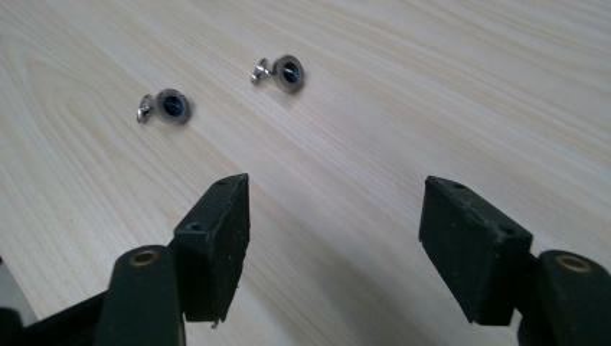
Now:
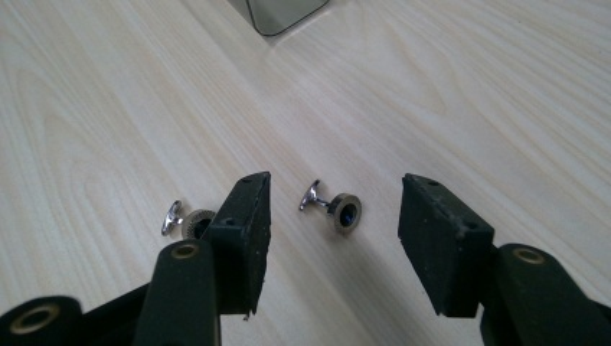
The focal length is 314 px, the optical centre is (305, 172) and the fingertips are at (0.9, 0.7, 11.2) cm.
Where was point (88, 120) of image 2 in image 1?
[66, 59]
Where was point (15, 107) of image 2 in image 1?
[0, 62]
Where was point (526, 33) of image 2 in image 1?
out of view
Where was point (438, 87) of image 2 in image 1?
out of view
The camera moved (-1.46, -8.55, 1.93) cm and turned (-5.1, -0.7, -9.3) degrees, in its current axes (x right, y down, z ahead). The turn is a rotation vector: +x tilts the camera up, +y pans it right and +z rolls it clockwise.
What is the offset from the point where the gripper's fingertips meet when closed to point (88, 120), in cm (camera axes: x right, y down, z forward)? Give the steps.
In image 1: (66, 59)
Lens distortion: small
With the camera's turn undone = (66, 59) rotated by (5.1, 0.7, 9.3) degrees = (86, -11)
Shift in y = -11 − 120 = -131 px
Pixels from centre = -11 − 172 = -183 px
Depth = (focal length × move down − pixels from centre × move ahead) ÷ shift = (314 × (-8.55) − (-183) × 1.93) ÷ (-131) = (-2684.7 − (-353.19)) ÷ (-131) = -2331.51 ÷ (-131) = 17.8 cm
Right of the camera = (x − centre x) × depth ÷ focal length = (88 − 305) × 17.8 ÷ 314 = -12.3 cm
Down from the camera = (y − centre y) × depth ÷ focal length = (120 − 172) × 17.8 ÷ 314 = -2.9 cm
From the fingertips = (right, down, depth) − fingertips = (-12.3, -2.9, 17.8) − (0.9, 0.7, 11.2) = (-13.2, -3.6, 6.6) cm
Is that point where the fingertips would close? no
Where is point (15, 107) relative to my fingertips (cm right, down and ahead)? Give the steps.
In image 1: (0, 62)
Lens distortion: small
With the camera's turn undone = (0, 62) rotated by (5.1, 0.7, 9.3) degrees = (19, -19)
Shift in y = -19 − 107 = -126 px
Pixels from centre = -19 − 172 = -191 px
Depth = (focal length × move down − pixels from centre × move ahead) ÷ shift = (314 × (-8.55) − (-191) × 1.93) ÷ (-126) = (-2684.7 − (-368.63)) ÷ (-126) = -2316.07 ÷ (-126) = 18.4 cm
Right of the camera = (x − centre x) × depth ÷ focal length = (15 − 305) × 18.4 ÷ 314 = -17.0 cm
Down from the camera = (y − centre y) × depth ÷ focal length = (107 − 172) × 18.4 ÷ 314 = -3.8 cm
From the fingertips = (right, down, depth) − fingertips = (-17.0, -3.8, 18.4) − (0.9, 0.7, 11.2) = (-17.9, -4.5, 7.2) cm
Is that point where the fingertips would close? no
